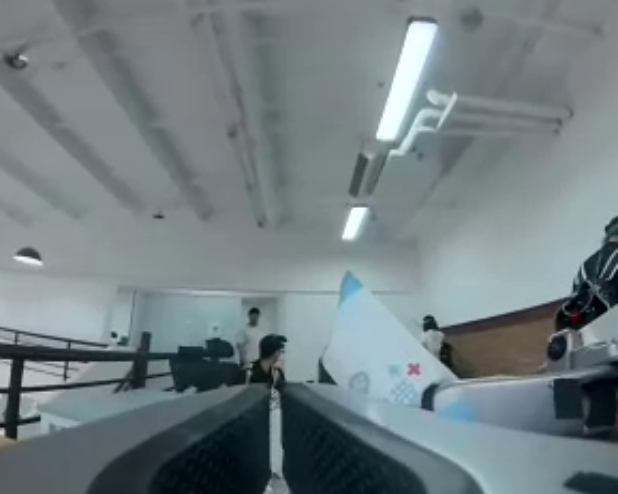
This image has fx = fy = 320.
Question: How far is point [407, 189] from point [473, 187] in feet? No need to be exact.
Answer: The vector from point [407, 189] to point [473, 187] has a length of 3 ft.

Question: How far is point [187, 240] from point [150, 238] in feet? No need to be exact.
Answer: The vector from point [187, 240] to point [150, 238] has a length of 3 ft.

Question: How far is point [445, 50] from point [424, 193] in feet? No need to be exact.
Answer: The vector from point [445, 50] to point [424, 193] has a length of 8 ft.

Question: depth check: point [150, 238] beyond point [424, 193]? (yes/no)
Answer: yes

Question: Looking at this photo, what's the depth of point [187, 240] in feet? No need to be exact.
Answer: Along the camera's viewing axis, point [187, 240] is 21 ft out.

